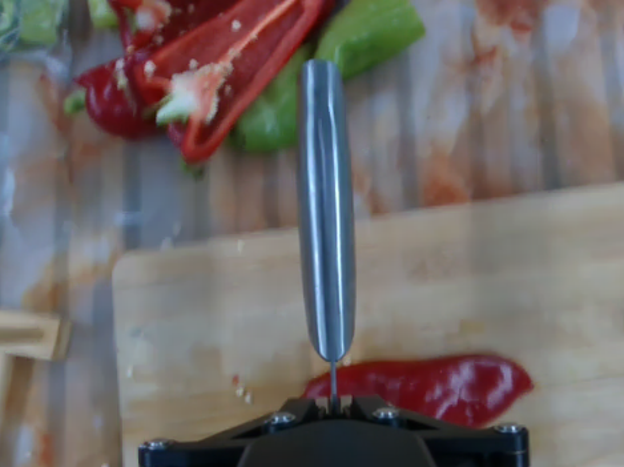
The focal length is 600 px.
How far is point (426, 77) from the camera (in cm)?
35.3
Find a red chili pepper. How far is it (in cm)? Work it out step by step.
Location: (212, 71)
Opposite edges: (195, 29), (265, 86)
Apparent size = √((265 - 195)² + (86 - 29)²) = 90 px
Real size ≈ 4.6 cm
Distance = focal length · real size / apparent size = 600 · 4.6 / 90 = 30.7 cm
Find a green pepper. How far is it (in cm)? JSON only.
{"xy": [371, 31], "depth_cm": 32.6}
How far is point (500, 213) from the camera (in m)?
0.322
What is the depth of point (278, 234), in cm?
32.4
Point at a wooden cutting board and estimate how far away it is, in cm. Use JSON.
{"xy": [588, 280], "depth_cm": 31.5}
